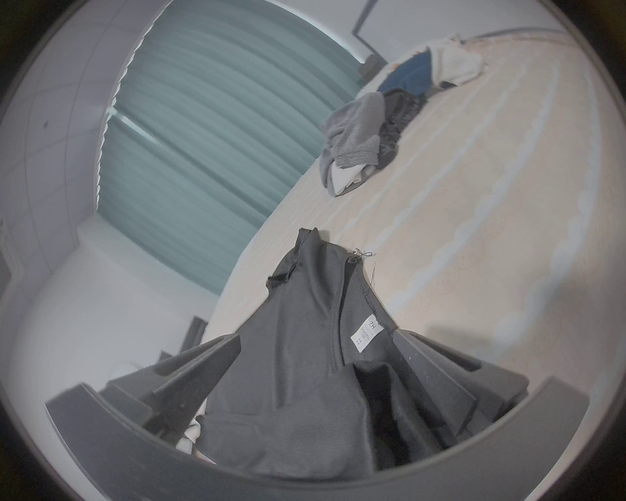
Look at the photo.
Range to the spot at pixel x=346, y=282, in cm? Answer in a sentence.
The camera sees the spot at pixel x=346, y=282 at a depth of 19 cm.
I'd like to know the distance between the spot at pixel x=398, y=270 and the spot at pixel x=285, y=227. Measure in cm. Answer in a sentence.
The distance of the spot at pixel x=398, y=270 from the spot at pixel x=285, y=227 is about 55 cm.
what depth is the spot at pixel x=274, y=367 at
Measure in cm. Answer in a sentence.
The depth of the spot at pixel x=274, y=367 is 20 cm.
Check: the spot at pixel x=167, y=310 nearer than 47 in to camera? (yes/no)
no
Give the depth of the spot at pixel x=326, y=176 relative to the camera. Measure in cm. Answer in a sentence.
The distance from the camera to the spot at pixel x=326, y=176 is 42 cm.
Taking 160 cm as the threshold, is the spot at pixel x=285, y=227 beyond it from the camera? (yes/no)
no
